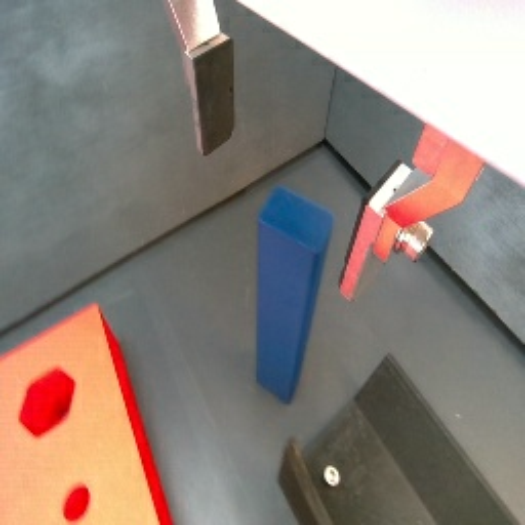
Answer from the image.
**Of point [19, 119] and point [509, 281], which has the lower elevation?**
point [509, 281]

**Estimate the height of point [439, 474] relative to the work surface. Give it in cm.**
2.3 cm

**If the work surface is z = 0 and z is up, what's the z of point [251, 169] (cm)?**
1.6 cm

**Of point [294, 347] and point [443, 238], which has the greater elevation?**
point [294, 347]

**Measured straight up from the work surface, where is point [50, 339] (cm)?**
5.0 cm

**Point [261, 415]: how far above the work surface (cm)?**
0.0 cm

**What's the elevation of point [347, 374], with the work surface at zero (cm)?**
0.0 cm

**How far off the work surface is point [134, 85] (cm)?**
9.2 cm

